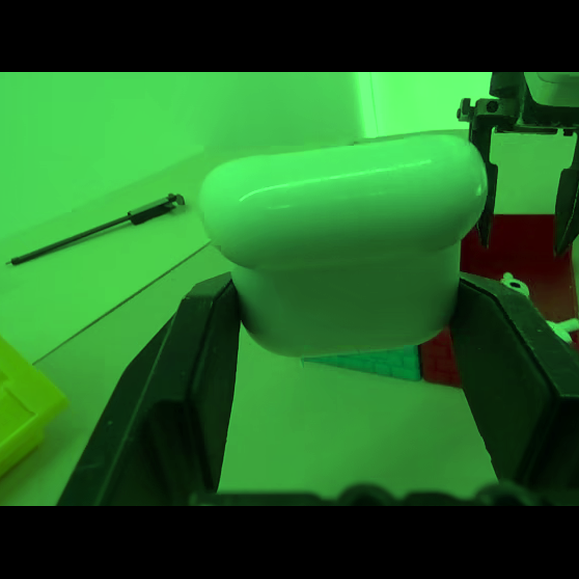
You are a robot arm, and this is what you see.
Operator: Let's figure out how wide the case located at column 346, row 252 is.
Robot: About 4.2 cm
